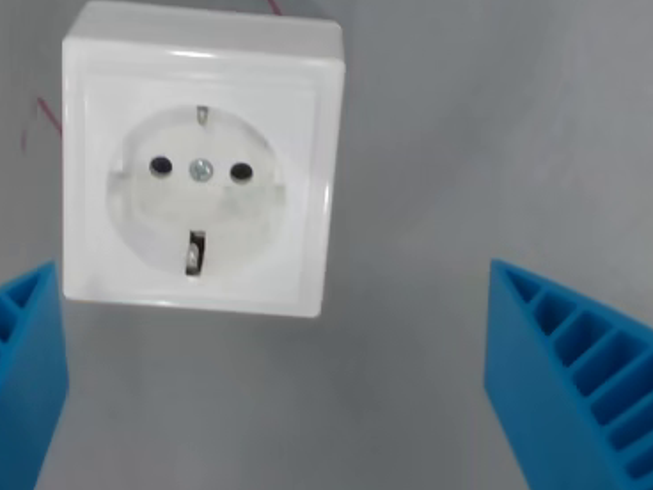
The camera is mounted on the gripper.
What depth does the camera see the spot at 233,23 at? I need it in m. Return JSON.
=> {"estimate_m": 0.255}
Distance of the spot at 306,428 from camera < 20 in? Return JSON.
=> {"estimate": true}
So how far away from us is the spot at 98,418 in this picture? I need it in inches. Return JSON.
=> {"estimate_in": 12.3}
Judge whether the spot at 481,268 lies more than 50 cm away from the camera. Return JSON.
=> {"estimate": false}
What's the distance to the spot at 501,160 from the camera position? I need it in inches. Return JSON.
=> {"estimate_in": 11.4}
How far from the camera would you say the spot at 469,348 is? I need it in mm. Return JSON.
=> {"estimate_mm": 310}
